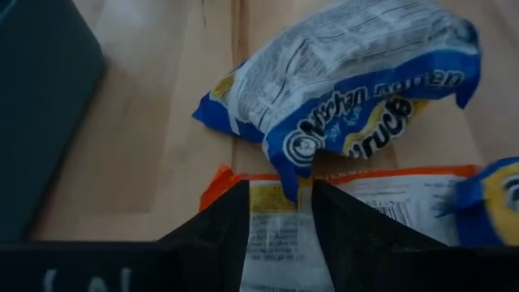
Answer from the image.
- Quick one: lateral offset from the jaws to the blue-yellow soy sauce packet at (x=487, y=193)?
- right by 2.8 inches
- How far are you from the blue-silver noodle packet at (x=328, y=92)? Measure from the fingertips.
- about 1.7 inches
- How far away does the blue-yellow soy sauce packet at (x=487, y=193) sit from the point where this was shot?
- about 3.7 inches
